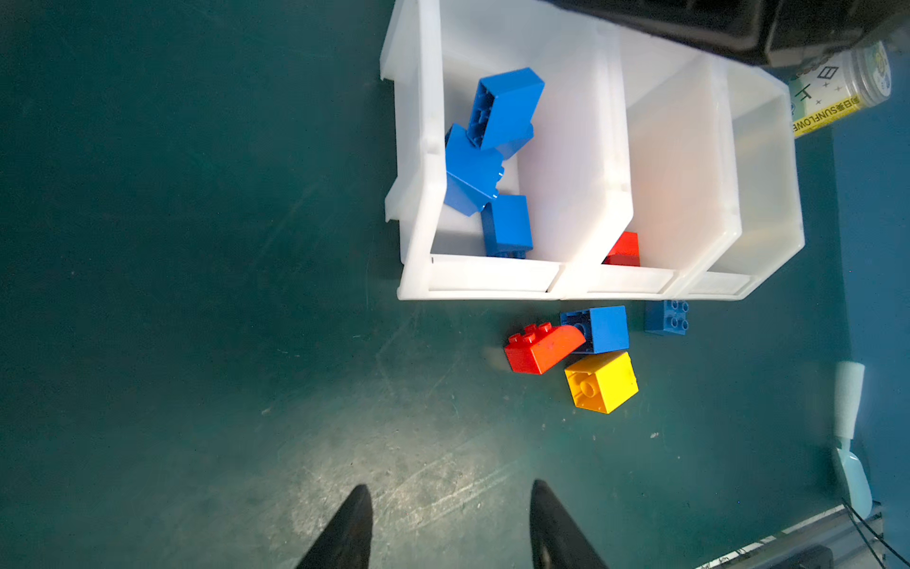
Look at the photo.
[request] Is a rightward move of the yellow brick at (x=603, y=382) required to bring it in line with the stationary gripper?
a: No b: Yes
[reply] a
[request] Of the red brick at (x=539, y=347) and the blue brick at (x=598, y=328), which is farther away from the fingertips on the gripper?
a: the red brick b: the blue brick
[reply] b
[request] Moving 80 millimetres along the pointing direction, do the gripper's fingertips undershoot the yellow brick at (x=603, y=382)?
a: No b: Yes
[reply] b
